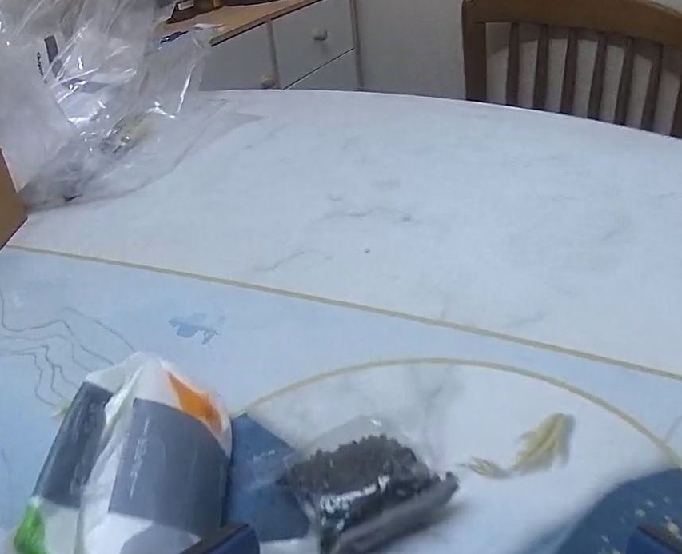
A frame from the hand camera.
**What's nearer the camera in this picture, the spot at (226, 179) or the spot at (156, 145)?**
The spot at (226, 179) is closest.

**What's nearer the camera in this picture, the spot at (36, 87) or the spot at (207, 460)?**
The spot at (207, 460) is closest.

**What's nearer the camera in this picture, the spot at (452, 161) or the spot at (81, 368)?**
The spot at (81, 368) is closest.

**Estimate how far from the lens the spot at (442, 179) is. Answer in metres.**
0.417 meters or so.

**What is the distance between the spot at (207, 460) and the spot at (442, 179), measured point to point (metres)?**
Roughly 0.275 meters.

